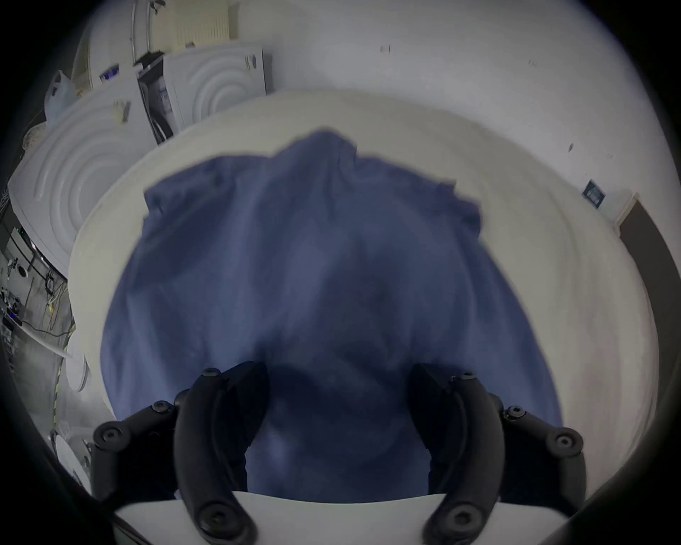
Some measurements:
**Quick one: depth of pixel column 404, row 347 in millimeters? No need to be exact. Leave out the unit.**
132

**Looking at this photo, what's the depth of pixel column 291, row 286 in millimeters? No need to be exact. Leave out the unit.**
144

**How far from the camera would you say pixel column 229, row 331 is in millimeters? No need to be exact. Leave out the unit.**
133

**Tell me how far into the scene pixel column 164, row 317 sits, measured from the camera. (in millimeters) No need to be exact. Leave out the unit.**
130

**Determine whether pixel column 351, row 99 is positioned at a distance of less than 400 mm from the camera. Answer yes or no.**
no

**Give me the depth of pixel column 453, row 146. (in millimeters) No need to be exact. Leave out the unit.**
287

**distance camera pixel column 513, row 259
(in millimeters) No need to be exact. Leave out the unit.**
148

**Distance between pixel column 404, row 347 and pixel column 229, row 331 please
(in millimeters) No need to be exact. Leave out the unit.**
129

